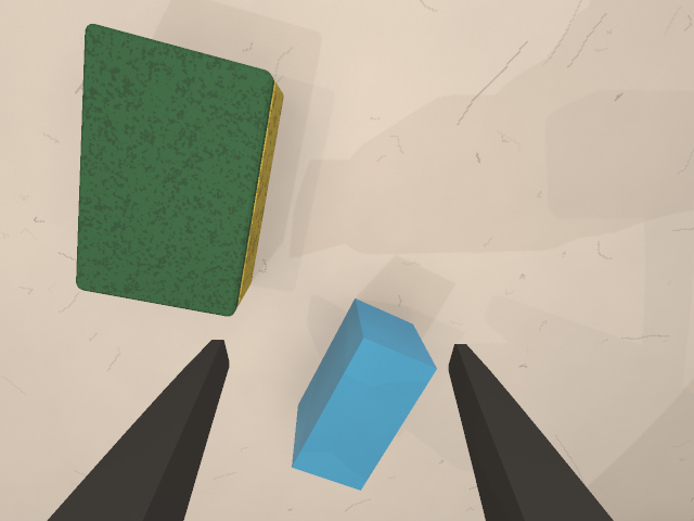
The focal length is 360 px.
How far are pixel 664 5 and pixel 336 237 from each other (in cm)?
16.5

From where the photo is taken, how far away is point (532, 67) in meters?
0.149

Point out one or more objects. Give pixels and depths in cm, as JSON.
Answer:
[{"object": "sponge", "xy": [171, 172], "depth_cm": 11.8}, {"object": "block", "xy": [360, 395], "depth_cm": 14.2}]

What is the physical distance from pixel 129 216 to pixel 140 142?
0.082ft

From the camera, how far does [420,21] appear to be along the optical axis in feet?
0.464

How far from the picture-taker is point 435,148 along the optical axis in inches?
6.11

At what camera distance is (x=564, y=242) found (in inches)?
6.75

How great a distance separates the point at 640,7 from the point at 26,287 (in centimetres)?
28.9

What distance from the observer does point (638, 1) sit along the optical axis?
0.474ft

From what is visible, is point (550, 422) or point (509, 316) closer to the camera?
point (509, 316)

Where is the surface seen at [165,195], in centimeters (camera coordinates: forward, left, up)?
(12.0, 6.1, 2.2)

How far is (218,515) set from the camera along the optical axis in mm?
205

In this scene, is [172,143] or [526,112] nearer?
[172,143]

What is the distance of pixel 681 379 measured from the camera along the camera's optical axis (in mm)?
199

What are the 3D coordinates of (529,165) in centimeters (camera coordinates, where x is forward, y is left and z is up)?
(16.0, -8.2, 4.3)

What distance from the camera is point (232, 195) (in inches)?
4.76

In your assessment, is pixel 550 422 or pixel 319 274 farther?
pixel 550 422

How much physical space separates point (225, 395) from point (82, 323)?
0.075 meters
